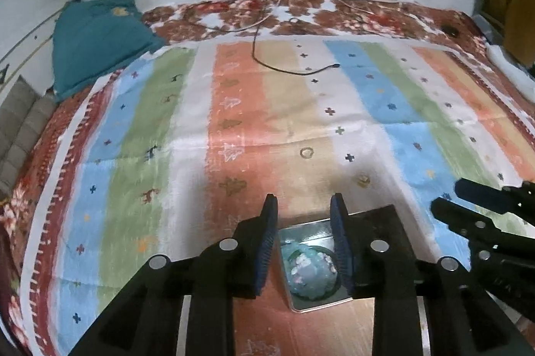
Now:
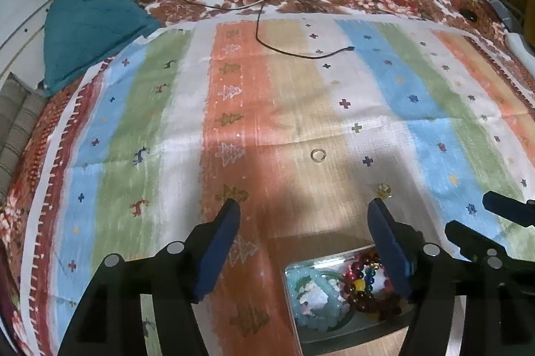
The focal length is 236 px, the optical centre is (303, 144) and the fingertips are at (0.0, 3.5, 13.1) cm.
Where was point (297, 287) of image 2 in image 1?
[289, 260]
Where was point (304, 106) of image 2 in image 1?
[294, 114]
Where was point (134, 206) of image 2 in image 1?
[144, 195]
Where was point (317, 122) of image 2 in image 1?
[306, 126]
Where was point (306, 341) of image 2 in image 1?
[298, 310]
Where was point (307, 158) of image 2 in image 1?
[297, 155]
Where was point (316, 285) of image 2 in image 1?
[306, 258]
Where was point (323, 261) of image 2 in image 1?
[312, 238]
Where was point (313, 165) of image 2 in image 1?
[302, 161]
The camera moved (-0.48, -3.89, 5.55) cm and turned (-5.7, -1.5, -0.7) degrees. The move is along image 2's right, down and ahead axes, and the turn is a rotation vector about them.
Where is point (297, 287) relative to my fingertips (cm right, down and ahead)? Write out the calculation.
Same point in image 1: (289, 260)
Lens distortion: too large to triangulate
Estimated depth ~ 21.9 cm
Right of the camera ~ -0.6 cm
Down from the camera ~ 15.3 cm
From the fingertips = (right, down, depth) - fingertips = (-0.6, 15.3, 21.9) - (0.0, 3.5, 13.1) = (-0.6, 11.8, 8.8) cm
Between the fingers? no
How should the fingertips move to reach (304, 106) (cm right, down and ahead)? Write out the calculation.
Same point in image 1: (294, 114)
Lens distortion: small
Without the rotation = (294, 114) rotated by (5.7, 1.5, 0.7) degrees = (301, 90)
Parallax in y = 90 - 106 = -16 px
Pixels from centre = 90 - 144 = -54 px
Depth = (focal length * move down - pixels from centre * move ahead) / parallax = (236 * (-3.89) - (-54) * 5.55) / (-16) = (-918.04 - (-299.7)) / (-16) = -618.34 / (-16) = 38.6 cm
Right of the camera = (x - centre x) * depth / focal length = (304 - 303) * 38.6 / 236 = 0.2 cm
Down from the camera = (y - centre y) * depth / focal length = (106 - 144) * 38.6 / 236 = -6.2 cm
From the fingertips = (right, down, depth) - fingertips = (0.2, -6.2, 38.6) - (0.0, 3.5, 13.1) = (0.2, -9.7, 25.5) cm
Between the fingers? no
